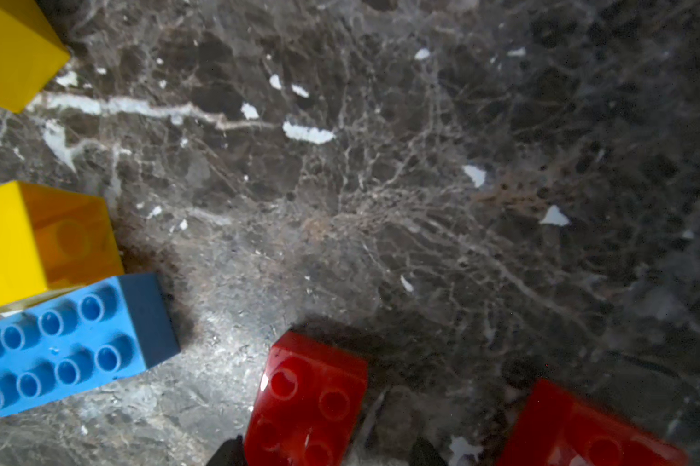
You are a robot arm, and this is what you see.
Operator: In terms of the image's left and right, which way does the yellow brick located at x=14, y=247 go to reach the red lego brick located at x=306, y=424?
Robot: right
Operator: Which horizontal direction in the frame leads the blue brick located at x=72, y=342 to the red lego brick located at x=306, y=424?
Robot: right
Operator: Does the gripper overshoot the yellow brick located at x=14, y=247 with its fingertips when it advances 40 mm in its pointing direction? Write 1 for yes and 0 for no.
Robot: 1
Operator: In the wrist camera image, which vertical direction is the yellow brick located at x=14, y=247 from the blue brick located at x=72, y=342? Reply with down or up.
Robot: up
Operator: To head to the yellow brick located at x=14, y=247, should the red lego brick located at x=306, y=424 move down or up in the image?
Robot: up
